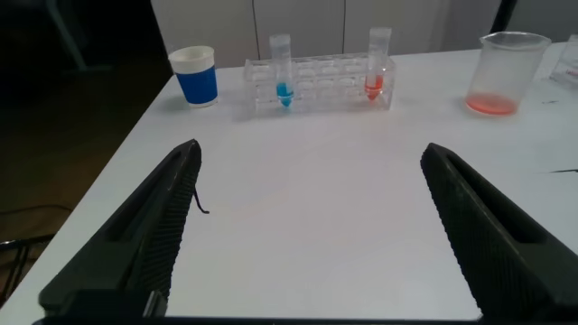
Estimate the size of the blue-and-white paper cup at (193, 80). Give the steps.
True size ≈ 10.8 cm
Edges: (190, 47), (196, 106)
Apparent size = √((196 - 190)² + (106 - 47)²) = 59 px
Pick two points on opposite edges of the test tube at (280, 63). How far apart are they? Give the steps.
True size ≈ 10.8 cm
Edges: (279, 34), (283, 104)
Apparent size = √((283 - 279)² + (104 - 34)²) = 70 px
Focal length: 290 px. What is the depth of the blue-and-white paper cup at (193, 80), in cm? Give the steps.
Distance from the camera = focal length · true size / apparent size = 290 · 10.8 / 59 = 53.1 cm
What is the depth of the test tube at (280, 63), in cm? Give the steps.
Distance from the camera = focal length · true size / apparent size = 290 · 10.8 / 70 = 44.7 cm
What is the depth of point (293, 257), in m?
0.283
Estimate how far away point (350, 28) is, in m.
1.293
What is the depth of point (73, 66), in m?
3.116
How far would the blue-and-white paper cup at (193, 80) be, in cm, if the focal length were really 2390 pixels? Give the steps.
Distance from the camera = focal length · true size / apparent size = 2390 · 10.8 / 59 = 437.5 cm
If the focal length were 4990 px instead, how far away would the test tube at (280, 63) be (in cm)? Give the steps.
Distance from the camera = focal length · true size / apparent size = 4990 · 10.8 / 70 = 769.9 cm
